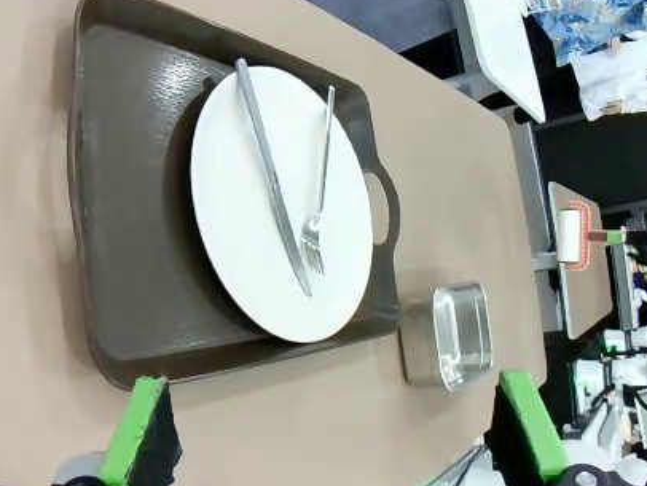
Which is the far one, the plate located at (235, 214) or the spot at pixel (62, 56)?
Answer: It would be the plate located at (235, 214).
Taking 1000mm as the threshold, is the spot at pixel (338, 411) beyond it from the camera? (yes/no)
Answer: No
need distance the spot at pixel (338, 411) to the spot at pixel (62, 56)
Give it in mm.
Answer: They're about 411mm apart.
